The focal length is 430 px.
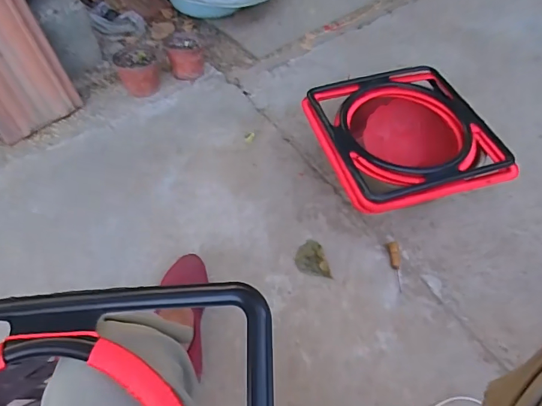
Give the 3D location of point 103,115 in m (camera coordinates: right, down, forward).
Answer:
(-0.421, -0.219, 1.084)

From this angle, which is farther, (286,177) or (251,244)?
(286,177)

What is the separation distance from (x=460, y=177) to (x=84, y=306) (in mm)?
741

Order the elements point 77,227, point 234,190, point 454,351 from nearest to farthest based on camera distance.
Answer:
point 454,351
point 77,227
point 234,190

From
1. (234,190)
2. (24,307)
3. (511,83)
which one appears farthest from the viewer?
(511,83)

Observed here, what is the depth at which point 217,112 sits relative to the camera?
1.112 m

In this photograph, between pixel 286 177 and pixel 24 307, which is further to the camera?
pixel 286 177

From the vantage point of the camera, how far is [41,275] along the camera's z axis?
2.672 feet

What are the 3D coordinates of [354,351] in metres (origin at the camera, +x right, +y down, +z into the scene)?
(0.147, 0.264, 0.766)

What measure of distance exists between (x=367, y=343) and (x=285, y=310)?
0.159 metres

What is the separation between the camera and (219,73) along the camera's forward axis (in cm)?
120.9

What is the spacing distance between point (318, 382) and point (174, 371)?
0.422 metres

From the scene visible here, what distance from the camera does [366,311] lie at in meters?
0.809

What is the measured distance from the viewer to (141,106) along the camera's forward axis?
1.106 metres

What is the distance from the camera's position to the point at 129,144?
989 millimetres

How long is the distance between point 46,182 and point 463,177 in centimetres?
86.2

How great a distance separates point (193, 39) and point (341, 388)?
95.8 centimetres

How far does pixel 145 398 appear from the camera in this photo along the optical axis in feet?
0.889

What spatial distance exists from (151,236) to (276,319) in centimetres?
31.2

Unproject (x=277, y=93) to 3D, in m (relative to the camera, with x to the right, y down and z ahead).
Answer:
(0.017, -0.295, 1.162)

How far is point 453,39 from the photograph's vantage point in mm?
1341

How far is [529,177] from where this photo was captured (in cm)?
99.7

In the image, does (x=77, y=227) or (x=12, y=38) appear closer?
(x=77, y=227)
